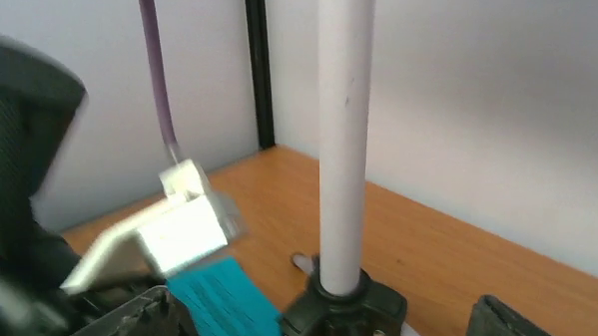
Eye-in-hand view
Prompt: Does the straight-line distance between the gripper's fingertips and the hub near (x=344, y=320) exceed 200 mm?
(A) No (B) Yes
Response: (A)

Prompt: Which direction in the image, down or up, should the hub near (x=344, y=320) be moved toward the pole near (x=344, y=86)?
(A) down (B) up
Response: (B)

